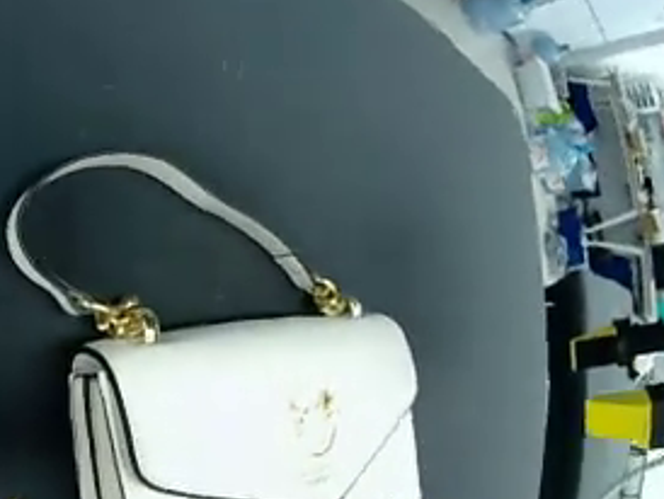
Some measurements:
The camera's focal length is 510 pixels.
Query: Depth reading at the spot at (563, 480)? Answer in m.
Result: approximately 1.006 metres
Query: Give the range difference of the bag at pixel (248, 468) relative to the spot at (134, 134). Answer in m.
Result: approximately -0.050 metres
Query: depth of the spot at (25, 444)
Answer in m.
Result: approximately 0.176 metres
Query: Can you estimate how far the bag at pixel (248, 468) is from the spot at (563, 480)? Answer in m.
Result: approximately 1.076 metres
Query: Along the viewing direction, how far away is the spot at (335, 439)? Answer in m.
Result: approximately 0.243 metres
